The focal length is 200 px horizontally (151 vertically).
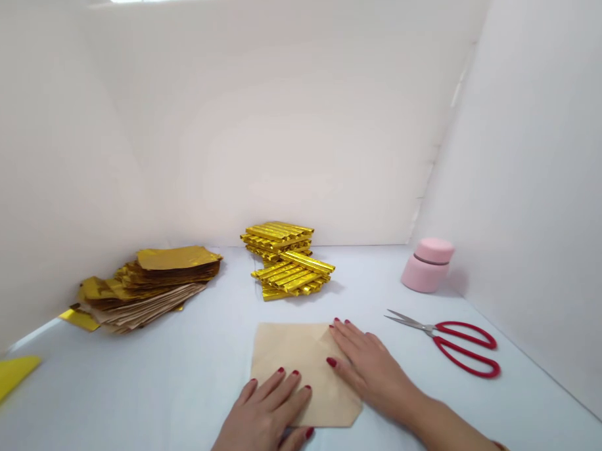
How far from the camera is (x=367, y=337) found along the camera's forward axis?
1.136ft

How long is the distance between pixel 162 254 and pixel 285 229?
0.341m

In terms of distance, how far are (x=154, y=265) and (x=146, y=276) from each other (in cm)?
3.5

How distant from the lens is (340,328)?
0.360 metres

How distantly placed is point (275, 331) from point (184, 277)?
27.0 centimetres

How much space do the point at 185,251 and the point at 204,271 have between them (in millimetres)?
117

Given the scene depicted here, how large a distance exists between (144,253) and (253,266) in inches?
11.29

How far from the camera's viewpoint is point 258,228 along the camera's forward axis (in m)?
0.587

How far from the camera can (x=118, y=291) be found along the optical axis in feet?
1.317

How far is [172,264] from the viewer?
0.471 m

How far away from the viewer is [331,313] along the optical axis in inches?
16.57

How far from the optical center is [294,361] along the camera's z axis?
0.322m

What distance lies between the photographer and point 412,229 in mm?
729

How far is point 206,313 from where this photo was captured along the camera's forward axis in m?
0.403

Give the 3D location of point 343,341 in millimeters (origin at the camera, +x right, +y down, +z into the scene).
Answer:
(67, 246, 331)

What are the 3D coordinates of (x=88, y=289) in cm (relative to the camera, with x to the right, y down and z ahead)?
(-42.7, 17.3, 38.0)

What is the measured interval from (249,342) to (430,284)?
41.8cm

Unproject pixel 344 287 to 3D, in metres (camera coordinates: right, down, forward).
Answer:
(0.106, 0.204, 0.514)
